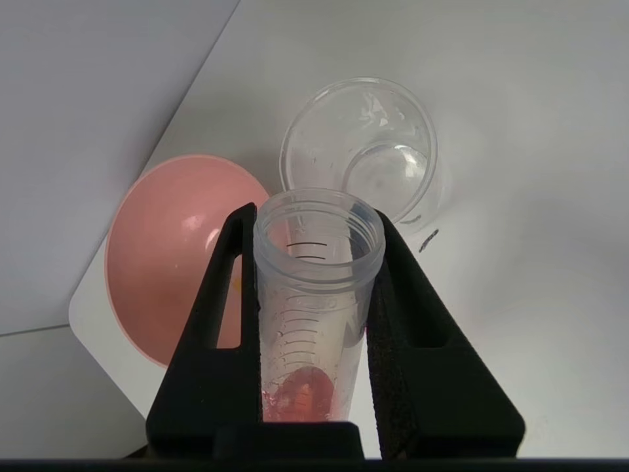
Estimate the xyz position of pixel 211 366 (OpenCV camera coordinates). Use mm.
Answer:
(-18, 23, 73)

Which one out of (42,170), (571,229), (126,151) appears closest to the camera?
(571,229)

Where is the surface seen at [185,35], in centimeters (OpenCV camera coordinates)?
(-10.7, -16.7, 34.0)

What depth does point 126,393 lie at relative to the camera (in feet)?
1.27

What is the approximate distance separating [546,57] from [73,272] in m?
0.43

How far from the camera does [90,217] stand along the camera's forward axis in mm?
371

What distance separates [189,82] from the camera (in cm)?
37.5

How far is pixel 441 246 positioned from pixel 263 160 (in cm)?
15.6

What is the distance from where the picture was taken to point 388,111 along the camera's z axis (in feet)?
1.05

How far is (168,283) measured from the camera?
1.118 feet

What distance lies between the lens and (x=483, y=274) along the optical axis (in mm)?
297

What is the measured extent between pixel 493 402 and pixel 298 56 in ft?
1.08

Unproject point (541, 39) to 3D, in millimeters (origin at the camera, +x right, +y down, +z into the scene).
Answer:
(148, -129, 292)

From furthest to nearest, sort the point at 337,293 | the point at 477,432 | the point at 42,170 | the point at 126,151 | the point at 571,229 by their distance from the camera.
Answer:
the point at 126,151 → the point at 42,170 → the point at 571,229 → the point at 337,293 → the point at 477,432

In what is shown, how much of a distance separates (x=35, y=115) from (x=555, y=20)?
1.164 ft

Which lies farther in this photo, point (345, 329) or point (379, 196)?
point (379, 196)

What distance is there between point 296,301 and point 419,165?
23.4 cm

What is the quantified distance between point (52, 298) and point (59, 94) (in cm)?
21.3

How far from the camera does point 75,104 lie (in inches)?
11.57

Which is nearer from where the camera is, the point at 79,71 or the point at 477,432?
the point at 477,432

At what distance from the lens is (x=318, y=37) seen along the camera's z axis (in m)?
0.34

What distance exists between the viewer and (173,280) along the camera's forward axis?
34.4cm

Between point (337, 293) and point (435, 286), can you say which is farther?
point (435, 286)
